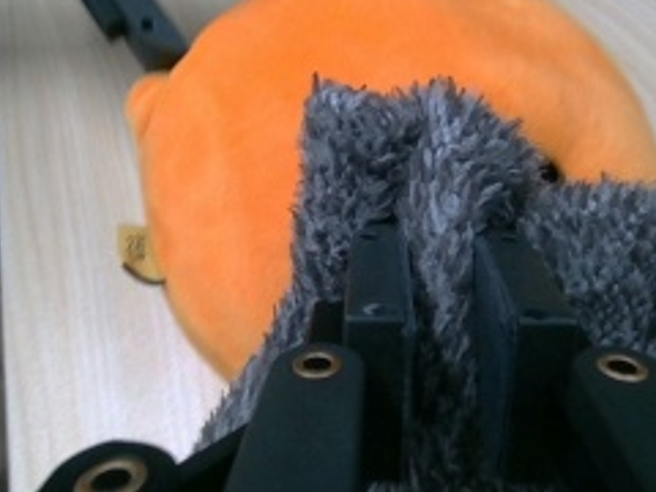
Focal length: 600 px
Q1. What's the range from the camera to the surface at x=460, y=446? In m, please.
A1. Its depth is about 0.082 m.

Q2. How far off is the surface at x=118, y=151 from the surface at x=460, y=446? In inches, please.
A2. Estimated: 8.5 in.

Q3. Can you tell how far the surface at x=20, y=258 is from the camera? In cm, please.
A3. Roughly 22.7 cm from the viewpoint.

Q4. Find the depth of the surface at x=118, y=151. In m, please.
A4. It's roughly 0.257 m from the lens.

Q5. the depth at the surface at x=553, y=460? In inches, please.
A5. 2.8 in, roughly.

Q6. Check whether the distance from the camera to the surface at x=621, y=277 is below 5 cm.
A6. no

